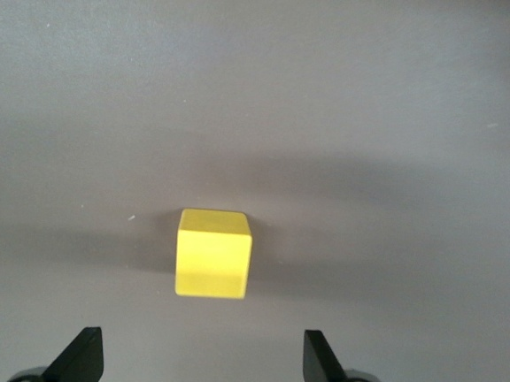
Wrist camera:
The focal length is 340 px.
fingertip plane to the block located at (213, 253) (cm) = 6.8
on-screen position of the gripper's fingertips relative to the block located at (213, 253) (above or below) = below
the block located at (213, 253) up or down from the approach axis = up
